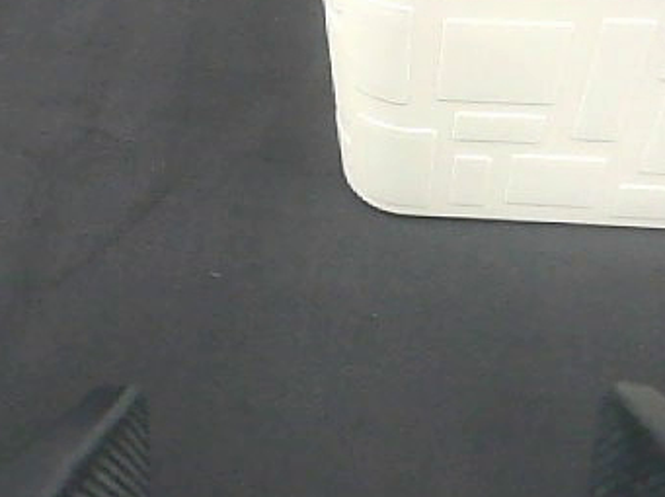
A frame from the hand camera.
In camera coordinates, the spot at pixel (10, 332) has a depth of 41 cm.
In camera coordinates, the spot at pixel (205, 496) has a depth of 37 cm.
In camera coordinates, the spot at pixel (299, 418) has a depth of 39 cm.
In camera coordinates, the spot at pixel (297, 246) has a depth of 44 cm.
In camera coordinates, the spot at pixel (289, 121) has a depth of 49 cm.
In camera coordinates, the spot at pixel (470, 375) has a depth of 40 cm.
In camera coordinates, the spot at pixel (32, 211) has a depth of 45 cm.
